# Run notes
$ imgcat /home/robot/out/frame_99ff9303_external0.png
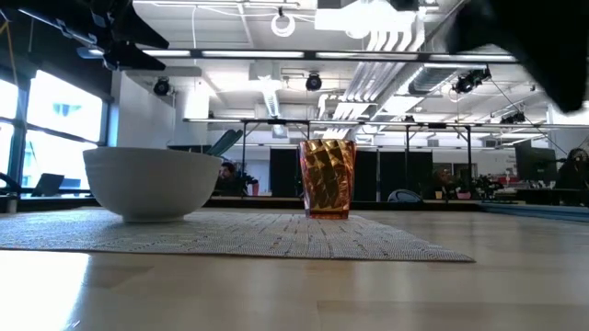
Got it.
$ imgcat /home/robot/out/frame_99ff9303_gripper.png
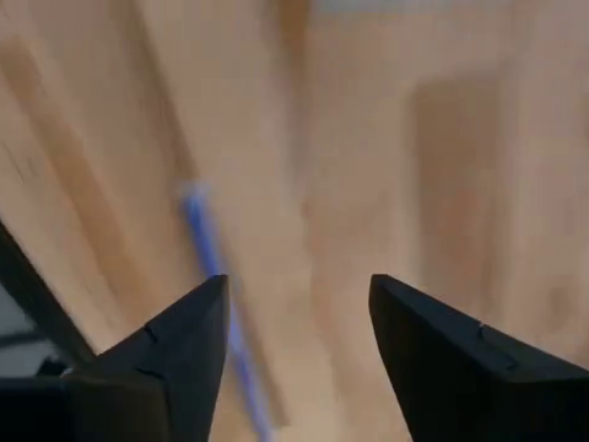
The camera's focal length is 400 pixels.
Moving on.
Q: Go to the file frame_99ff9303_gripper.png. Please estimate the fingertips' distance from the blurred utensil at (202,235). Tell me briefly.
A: approx 0.082 meters
